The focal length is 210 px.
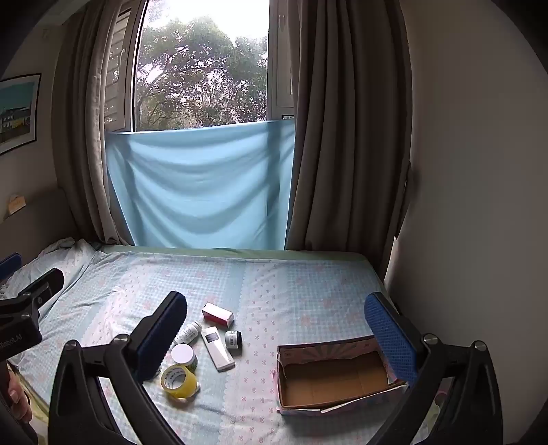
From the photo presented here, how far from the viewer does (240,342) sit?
565mm

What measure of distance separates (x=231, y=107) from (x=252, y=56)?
333mm

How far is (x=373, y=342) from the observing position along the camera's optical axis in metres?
0.50

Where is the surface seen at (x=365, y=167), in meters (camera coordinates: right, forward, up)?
(0.423, 0.880, 0.310)

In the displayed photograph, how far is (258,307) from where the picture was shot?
2.381ft

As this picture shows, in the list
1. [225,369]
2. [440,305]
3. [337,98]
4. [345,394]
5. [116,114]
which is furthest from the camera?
[116,114]

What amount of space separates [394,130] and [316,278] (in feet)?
2.46

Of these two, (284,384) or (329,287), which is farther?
(329,287)

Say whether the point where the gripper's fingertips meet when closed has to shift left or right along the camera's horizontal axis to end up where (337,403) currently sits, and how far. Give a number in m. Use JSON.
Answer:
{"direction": "right", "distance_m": 0.139}

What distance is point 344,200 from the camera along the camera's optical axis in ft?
3.13

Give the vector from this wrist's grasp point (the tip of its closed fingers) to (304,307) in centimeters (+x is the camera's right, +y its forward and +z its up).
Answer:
(10.8, 59.5, -23.2)

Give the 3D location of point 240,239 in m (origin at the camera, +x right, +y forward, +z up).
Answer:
(-0.209, 1.286, -0.037)

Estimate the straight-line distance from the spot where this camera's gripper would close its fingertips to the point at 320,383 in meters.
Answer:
0.52

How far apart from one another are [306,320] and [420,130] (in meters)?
0.93

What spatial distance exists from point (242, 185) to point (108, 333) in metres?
0.98

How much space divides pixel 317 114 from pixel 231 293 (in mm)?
811

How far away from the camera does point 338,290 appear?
31.19 inches

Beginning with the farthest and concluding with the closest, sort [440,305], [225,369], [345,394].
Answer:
[440,305] > [225,369] > [345,394]

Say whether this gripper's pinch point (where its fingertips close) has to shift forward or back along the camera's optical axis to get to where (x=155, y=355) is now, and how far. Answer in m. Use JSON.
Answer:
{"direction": "back", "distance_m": 0.057}

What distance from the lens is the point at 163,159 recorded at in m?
1.05

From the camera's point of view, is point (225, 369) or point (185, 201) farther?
point (185, 201)

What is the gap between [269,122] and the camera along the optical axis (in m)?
0.98

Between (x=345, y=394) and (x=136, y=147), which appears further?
(x=136, y=147)

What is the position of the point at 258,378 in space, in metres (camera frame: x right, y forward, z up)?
(-0.043, 0.488, -0.404)

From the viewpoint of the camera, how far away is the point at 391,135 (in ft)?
2.49

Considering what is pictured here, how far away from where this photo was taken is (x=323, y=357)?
20.08 inches

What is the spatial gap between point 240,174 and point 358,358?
1015 millimetres
